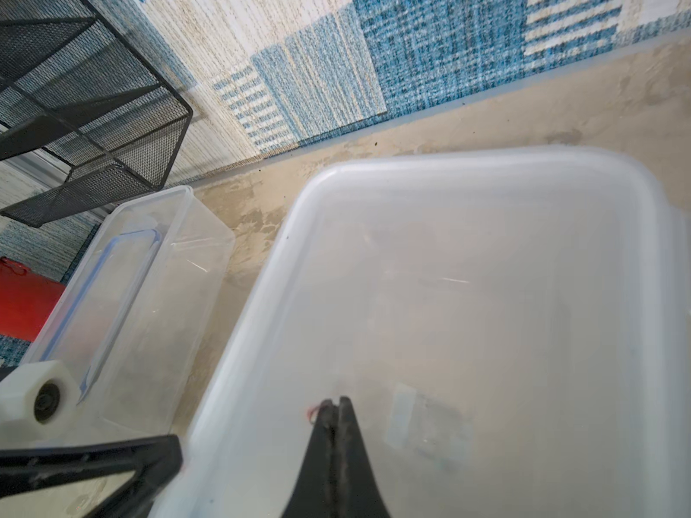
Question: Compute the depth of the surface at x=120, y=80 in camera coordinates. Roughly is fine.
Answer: The estimated depth of the surface at x=120, y=80 from the camera is 38 centimeters.

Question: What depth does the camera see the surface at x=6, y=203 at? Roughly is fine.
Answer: The distance from the camera to the surface at x=6, y=203 is 52 centimeters.

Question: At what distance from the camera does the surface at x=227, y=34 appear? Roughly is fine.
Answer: From the viewpoint of this photo, the surface at x=227, y=34 is 33 centimeters away.

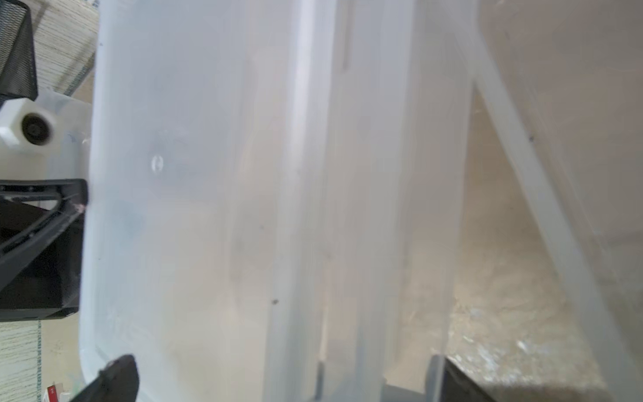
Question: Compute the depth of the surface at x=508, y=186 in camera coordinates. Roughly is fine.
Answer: The estimated depth of the surface at x=508, y=186 from the camera is 16 centimeters.

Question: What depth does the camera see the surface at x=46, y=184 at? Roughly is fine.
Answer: The distance from the camera to the surface at x=46, y=184 is 15 centimeters.

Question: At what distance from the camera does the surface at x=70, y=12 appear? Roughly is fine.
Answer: From the viewpoint of this photo, the surface at x=70, y=12 is 40 centimeters away.

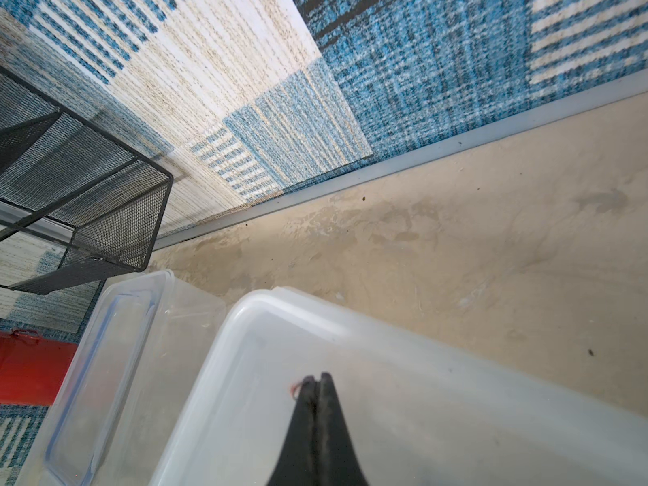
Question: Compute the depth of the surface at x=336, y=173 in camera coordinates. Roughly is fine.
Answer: The estimated depth of the surface at x=336, y=173 from the camera is 35 centimeters.

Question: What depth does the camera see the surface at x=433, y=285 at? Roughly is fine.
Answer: The distance from the camera to the surface at x=433, y=285 is 22 centimeters.

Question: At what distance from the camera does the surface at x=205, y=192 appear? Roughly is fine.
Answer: From the viewpoint of this photo, the surface at x=205, y=192 is 42 centimeters away.

